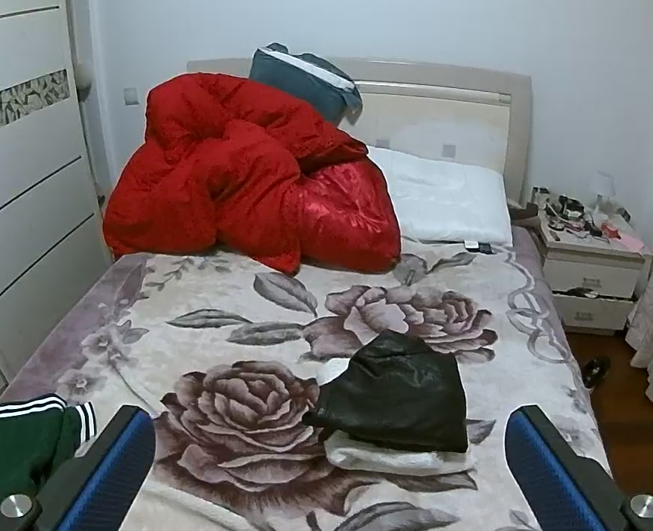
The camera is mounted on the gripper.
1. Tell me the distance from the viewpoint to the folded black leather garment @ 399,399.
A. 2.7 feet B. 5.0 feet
A.
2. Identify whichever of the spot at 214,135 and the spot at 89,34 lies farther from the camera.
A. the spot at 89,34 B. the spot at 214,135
A.
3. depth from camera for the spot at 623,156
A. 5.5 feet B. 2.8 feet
A.
